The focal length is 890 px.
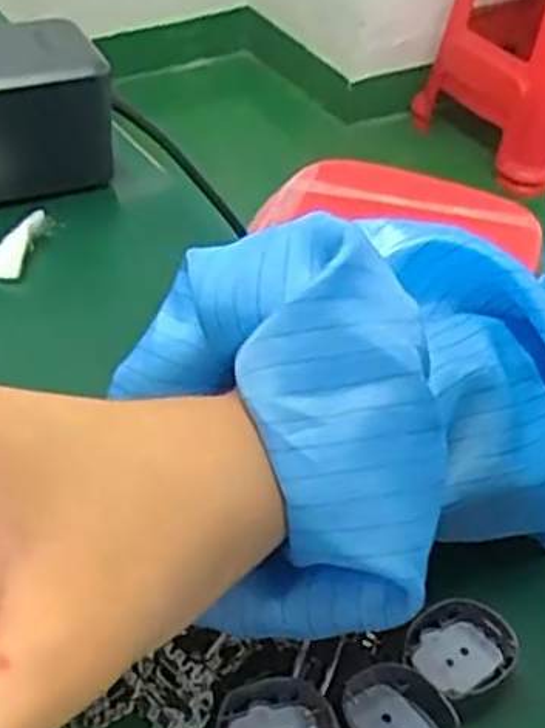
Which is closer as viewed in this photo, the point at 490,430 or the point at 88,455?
the point at 88,455

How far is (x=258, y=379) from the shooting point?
0.171 meters

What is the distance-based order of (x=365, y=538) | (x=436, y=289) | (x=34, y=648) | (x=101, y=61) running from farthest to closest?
(x=101, y=61) → (x=436, y=289) → (x=365, y=538) → (x=34, y=648)

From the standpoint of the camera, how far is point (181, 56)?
2.245 metres

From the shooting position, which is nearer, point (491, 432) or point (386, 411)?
point (386, 411)

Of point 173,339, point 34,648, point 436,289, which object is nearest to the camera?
point 34,648

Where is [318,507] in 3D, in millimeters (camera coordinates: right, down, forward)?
(8, 27, 163)

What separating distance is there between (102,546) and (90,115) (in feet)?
0.873

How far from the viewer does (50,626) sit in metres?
0.133

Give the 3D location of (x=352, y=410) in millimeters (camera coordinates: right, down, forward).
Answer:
(14, 9, 167)

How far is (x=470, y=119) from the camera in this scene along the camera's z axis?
2.113m

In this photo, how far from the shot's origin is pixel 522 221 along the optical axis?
958 millimetres

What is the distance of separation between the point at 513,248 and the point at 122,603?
2.875 feet

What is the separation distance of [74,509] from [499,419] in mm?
123

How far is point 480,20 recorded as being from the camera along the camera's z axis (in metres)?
2.047

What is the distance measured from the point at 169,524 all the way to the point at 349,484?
0.036 m

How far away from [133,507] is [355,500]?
0.042 metres

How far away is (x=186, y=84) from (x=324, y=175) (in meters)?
1.417

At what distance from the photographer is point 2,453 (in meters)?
0.139

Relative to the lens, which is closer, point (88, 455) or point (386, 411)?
point (88, 455)

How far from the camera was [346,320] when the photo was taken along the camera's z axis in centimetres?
17.0

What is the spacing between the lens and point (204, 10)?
222.4cm

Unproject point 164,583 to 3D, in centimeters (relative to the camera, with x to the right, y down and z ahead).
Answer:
(-1.8, 3.7, 14.4)
